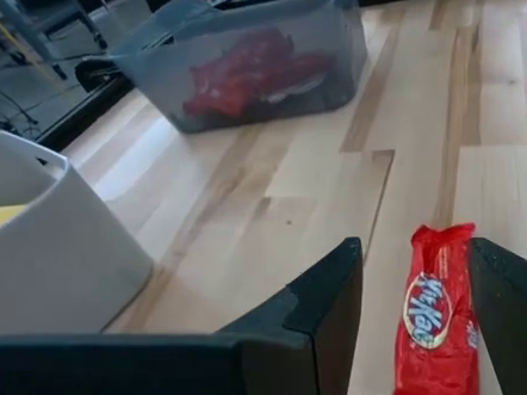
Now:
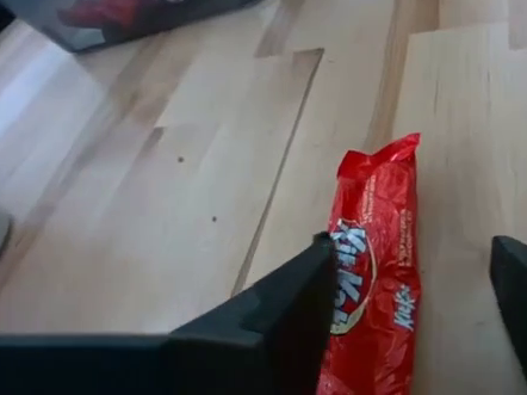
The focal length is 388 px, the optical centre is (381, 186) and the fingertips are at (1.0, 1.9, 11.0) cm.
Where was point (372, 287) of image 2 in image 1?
[450, 320]
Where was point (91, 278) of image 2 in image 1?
[224, 307]
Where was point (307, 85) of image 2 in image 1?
[384, 177]
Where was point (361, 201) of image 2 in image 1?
[437, 262]
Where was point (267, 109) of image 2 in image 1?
[355, 192]
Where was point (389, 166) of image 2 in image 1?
[455, 242]
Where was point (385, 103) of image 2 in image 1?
[445, 196]
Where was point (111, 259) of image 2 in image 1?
[239, 296]
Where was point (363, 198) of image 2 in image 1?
[438, 261]
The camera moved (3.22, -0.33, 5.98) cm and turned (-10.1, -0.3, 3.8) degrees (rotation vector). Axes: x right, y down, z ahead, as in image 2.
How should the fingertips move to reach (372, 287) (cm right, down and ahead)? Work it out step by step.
In image 1: (450, 320)
Lens distortion: small
Without the rotation = (450, 320) rotated by (10.1, 0.3, -3.8) degrees = (455, 243)
Disparity in x = 455 − 372 = 83 px
Pixels from centre = 455 − 381 = 74 px
Depth = (focal length × move right − pixels from centre × move ahead) / disparity = (388 × 3.22 − 74 × 5.98) / 83 = (1249.36 − 442.52) / 83 = 806.84 / 83 = 9.7 cm
Right of the camera = (x − centre x) × depth / focal length = (372 − 381) × 9.7 / 388 = -0.2 cm
Down from the camera = (y − centre y) × depth / focal length = (287 − 186) × 9.7 / 388 = 2.5 cm
Offset = (right, down, depth) − fingertips = (-0.2, 2.5, 9.7) − (1.0, 1.9, 11.0) = (-1.2, 0.6, -1.3) cm
Would closing now pinch that exact spot? yes
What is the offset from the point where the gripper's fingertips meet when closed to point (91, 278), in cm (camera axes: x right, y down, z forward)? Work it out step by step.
In image 1: (224, 307)
Lens distortion: small
Without the rotation = (224, 307) rotated by (10.1, 0.3, -3.8) degrees = (238, 245)
Disparity in x = 238 − 91 = 147 px
Pixels from centre = 238 − 381 = -143 px
Depth = (focal length × move right − pixels from centre × move ahead) / disparity = (388 × 3.22 − (-143) × 5.98) / 147 = (1249.36 − (-855.14)) / 147 = 2104.5 / 147 = 14.3 cm
Right of the camera ≈ -10.9 cm
Down from the camera ≈ 3.5 cm
Offset = (right, down, depth) − fingertips = (-10.9, 3.5, 14.3) − (1.0, 1.9, 11.0) = (-11.9, 1.6, 3.3) cm
Would closing now pinch that exact spot? no
